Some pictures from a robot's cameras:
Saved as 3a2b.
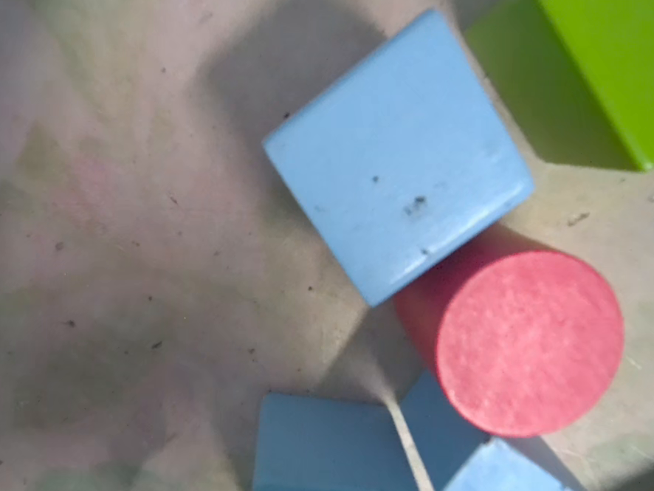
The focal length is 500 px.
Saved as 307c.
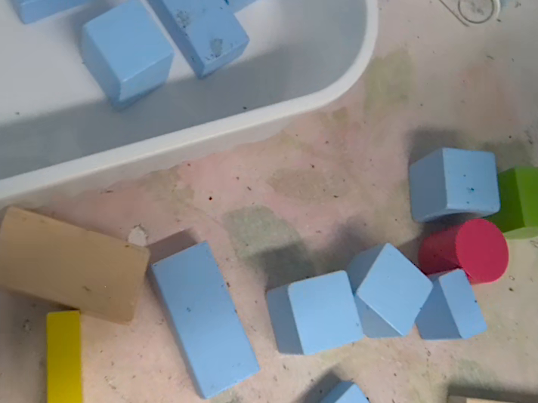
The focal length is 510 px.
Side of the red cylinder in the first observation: right.
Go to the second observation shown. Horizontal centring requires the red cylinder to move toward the left.
